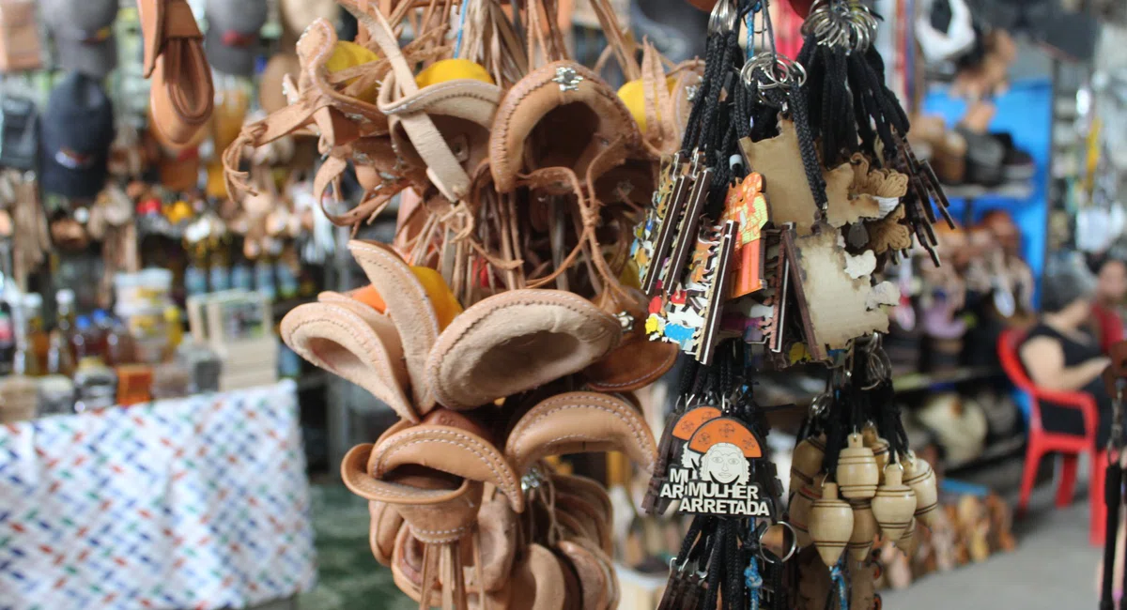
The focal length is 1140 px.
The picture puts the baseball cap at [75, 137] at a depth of 87 inches.
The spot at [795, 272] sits 28 inches from the camera.
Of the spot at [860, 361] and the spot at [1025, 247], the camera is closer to the spot at [860, 361].
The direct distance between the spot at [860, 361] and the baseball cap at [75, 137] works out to 72 inches.
